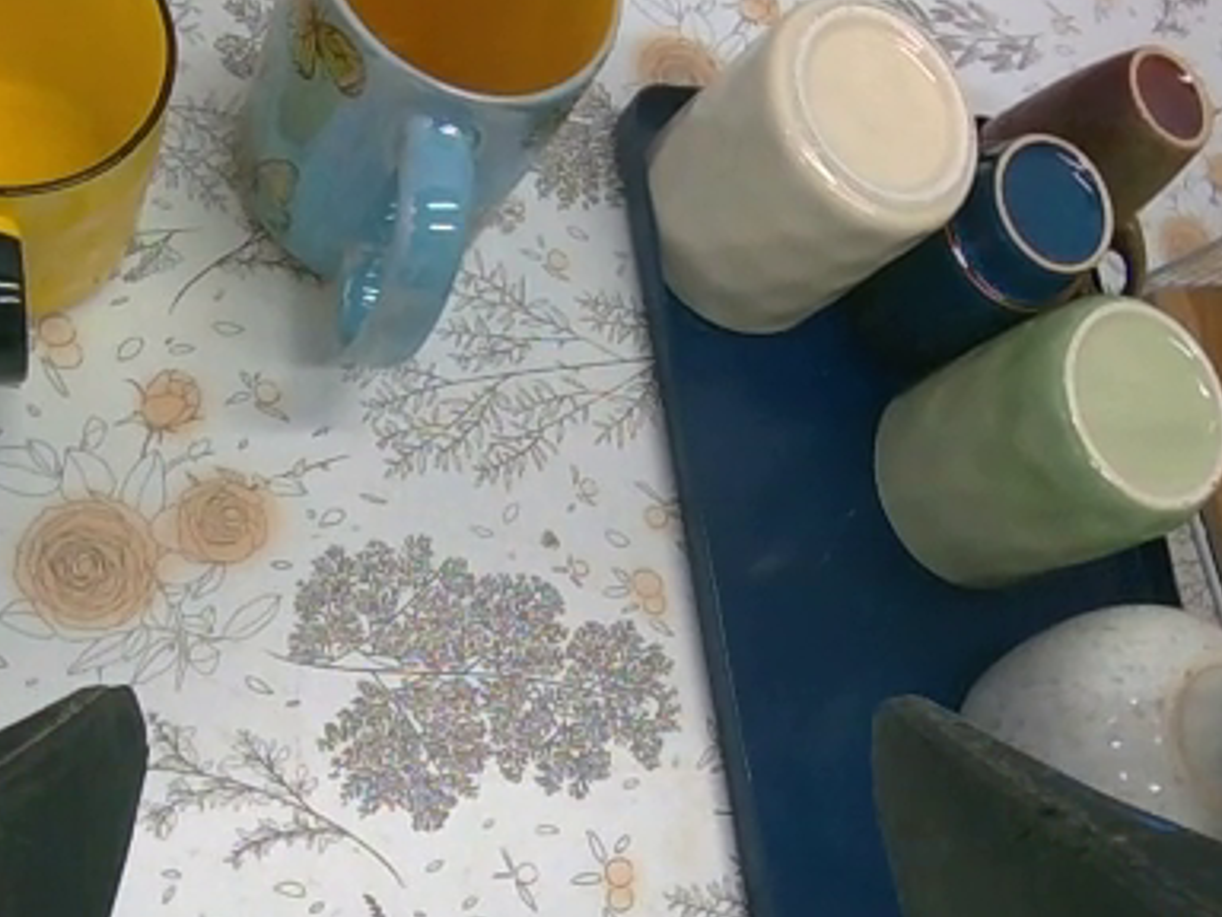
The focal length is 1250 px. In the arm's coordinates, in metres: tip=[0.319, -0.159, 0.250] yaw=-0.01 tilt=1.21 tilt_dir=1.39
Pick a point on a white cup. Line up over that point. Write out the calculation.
White cup: pixel (819, 160)
Where the gripper would land: (194, 851)
Error right in the image ≈ 0.154 m
Error up in the image ≈ 0.202 m
Image right, in the arm's axes = (cos(yaw), sin(yaw)) = (cos(-0.01), sin(-0.01)) = (1.000, -0.010)
Image up, in the arm's axes = (-sin(yaw), cos(yaw)) = (0.010, 1.000)
Move = error right * image right + error up * image up = 0.154 * (1.000, -0.010) + 0.202 * (0.010, 1.000) = (0.156, 0.200) m
Target = tip + move = (0.319, -0.159) + (0.156, 0.200) = (0.475, 0.041) m
Length of the move = sqrt(0.156^2 + 0.200^2) = 0.254 m
Lined up before the move (within 0.02 m)? 0.254 >= 0.02, so no
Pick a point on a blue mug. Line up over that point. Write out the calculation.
Blue mug: pixel (447, 17)
Where the gripper would land: (194, 851)
Error right in the image ≈ 0.043 m
Error up in the image ≈ 0.234 m
Image right, in the arm's axes = (cos(yaw), sin(yaw)) = (cos(-0.01), sin(-0.01)) = (1.000, -0.010)
Image up, in the arm's axes = (-sin(yaw), cos(yaw)) = (0.010, 1.000)
Move = error right * image right + error up * image up = 0.043 * (1.000, -0.010) + 0.234 * (0.010, 1.000) = (0.045, 0.234) m
Target = tip + move = (0.319, -0.159) + (0.045, 0.234) = (0.364, 0.075) m
Length of the move = sqrt(0.045^2 + 0.234^2) = 0.238 m
Lined up before the move (within 0.02 m)? 0.238 >= 0.02, so no
